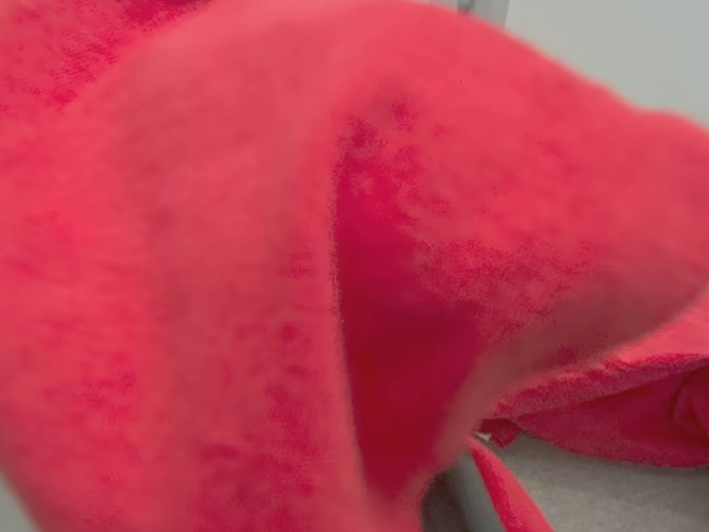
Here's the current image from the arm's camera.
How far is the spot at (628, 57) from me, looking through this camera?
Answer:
70.9 centimetres
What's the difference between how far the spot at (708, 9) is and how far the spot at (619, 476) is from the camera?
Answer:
39.1 centimetres
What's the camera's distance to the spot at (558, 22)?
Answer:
67.6 centimetres
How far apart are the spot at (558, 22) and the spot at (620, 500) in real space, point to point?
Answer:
53.5 centimetres
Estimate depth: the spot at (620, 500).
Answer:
29.7 centimetres
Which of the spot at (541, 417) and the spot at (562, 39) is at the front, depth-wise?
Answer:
the spot at (541, 417)
